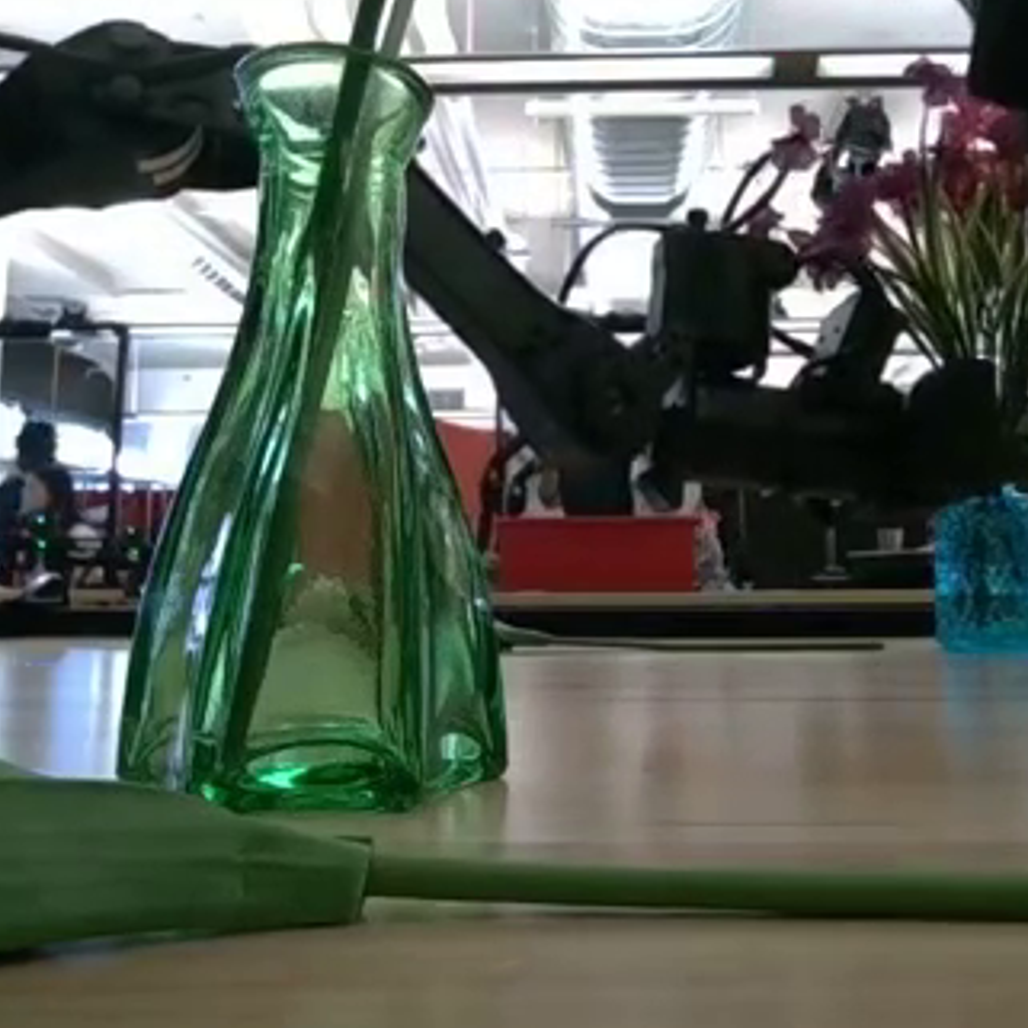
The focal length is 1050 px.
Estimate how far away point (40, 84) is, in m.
0.43
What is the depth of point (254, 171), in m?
0.52
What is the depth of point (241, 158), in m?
0.52
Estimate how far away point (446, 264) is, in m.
0.50
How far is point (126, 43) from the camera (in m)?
0.44
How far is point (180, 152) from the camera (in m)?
0.47
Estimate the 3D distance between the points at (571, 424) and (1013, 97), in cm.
25.4
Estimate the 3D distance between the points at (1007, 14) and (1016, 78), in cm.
2.8
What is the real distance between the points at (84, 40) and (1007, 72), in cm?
40.2
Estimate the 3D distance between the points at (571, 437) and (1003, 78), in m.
0.26
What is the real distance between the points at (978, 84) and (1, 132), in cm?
42.8
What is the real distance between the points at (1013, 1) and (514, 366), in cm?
27.8
